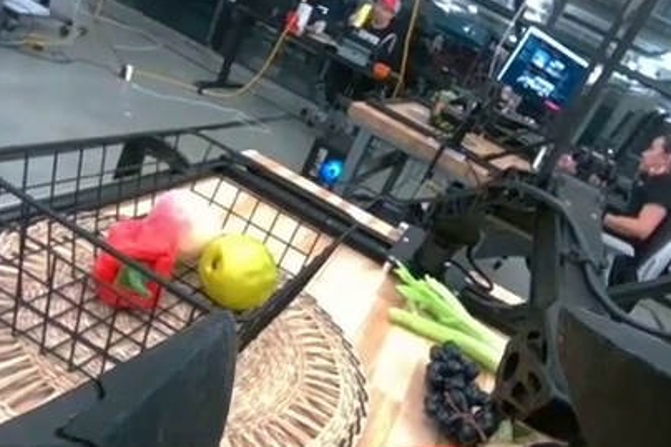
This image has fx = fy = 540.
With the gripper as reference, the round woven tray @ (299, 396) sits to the left.
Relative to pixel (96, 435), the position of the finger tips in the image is higher.
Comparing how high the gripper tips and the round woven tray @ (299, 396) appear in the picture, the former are higher.
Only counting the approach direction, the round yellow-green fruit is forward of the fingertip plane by 377 millimeters.
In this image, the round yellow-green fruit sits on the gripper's left.
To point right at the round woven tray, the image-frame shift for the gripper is down.
